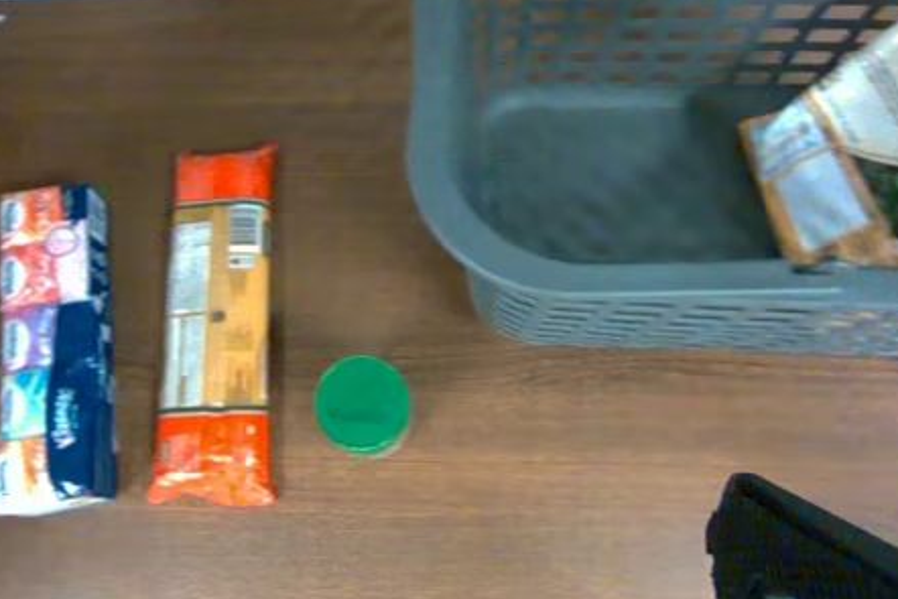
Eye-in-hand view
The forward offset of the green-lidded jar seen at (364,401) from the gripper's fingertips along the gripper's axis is 30 cm.
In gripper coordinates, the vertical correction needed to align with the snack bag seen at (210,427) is 25 cm down.
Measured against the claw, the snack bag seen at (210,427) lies left.
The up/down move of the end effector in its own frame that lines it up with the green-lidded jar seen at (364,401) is 20 cm down.
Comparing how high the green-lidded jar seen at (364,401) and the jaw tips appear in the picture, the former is higher.
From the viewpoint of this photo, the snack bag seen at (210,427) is 51 cm away.
